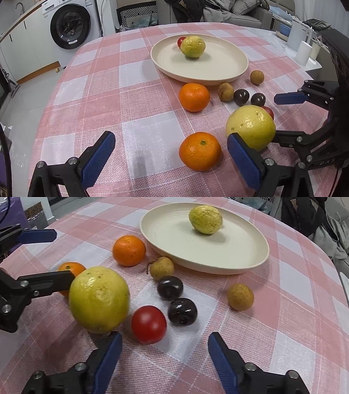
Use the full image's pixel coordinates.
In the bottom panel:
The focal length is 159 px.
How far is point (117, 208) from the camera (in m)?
0.31
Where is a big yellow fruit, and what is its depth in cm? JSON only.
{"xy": [99, 299], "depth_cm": 10.1}
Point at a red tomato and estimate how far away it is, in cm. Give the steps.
Position in the image: (148, 323)
Edges: (138, 308), (158, 342)
Size in pixels = √((158 - 138)² + (342 - 308)²) = 39 px
True size ≈ 3.0 cm
Depth = focal length · true size / size in pixels = 159 · 3.0 / 39 = 12.2 cm
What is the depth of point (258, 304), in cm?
15.9
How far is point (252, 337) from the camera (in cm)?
13.4
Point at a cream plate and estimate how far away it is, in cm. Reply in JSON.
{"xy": [208, 269], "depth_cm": 15.9}
